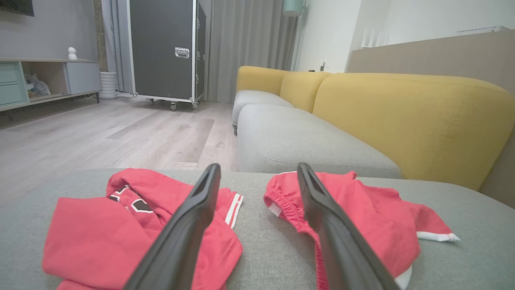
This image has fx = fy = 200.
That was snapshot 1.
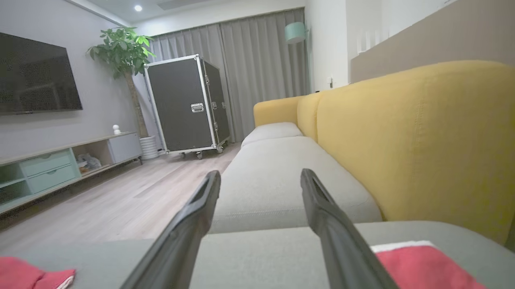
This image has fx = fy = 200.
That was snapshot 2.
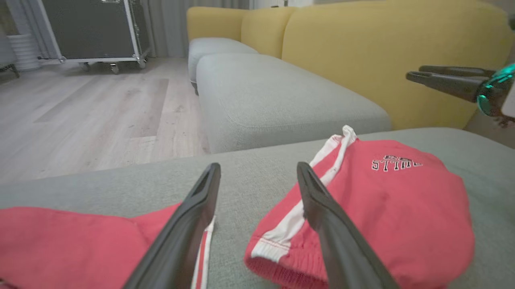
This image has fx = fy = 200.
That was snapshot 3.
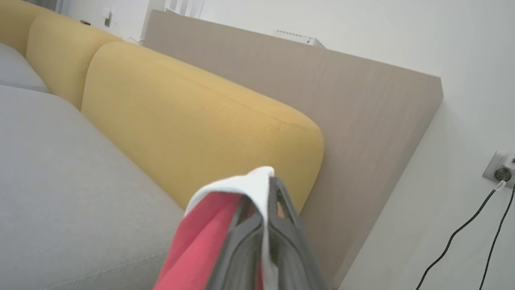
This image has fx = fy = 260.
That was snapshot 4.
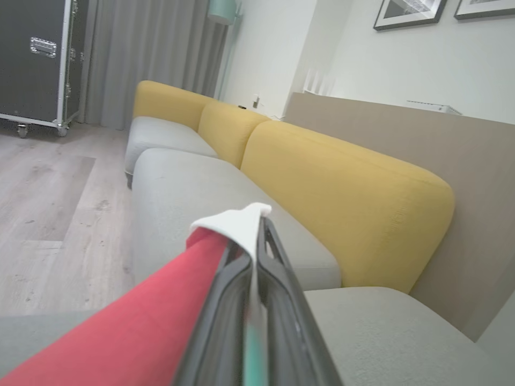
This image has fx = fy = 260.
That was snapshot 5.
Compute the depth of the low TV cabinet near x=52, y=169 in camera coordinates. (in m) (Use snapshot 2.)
1.71 m

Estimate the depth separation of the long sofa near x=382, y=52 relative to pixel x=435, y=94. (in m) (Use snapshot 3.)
0.12 m

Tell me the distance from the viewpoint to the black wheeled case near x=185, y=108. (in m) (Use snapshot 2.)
2.54 m

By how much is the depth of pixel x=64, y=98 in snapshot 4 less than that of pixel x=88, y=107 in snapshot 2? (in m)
1.13 m

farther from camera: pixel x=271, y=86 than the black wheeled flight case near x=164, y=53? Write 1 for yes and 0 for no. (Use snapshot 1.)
1

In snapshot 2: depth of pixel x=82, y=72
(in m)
2.41 m

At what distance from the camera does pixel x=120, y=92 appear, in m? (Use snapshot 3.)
1.57 m

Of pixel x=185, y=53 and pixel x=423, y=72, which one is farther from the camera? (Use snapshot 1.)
pixel x=185, y=53

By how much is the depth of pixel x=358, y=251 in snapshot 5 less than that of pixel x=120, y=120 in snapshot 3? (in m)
0.34 m

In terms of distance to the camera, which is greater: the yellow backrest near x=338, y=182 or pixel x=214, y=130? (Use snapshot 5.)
pixel x=214, y=130

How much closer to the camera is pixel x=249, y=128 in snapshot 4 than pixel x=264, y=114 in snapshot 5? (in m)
1.56 m

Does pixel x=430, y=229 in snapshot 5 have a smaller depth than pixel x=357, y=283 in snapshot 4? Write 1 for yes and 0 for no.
1

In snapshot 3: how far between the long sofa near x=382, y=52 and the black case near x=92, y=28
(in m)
2.37 m

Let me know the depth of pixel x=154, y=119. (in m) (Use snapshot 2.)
3.60 m

